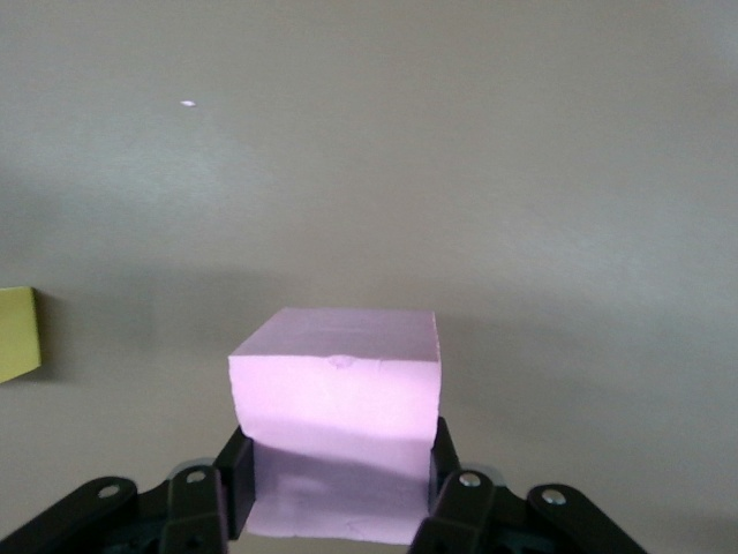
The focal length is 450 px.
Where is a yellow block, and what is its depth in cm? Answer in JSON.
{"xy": [19, 329], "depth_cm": 32.4}
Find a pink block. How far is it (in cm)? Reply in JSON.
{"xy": [337, 387], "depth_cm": 12.8}
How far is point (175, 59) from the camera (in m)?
0.324
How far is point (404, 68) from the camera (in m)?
0.330
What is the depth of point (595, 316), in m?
0.354
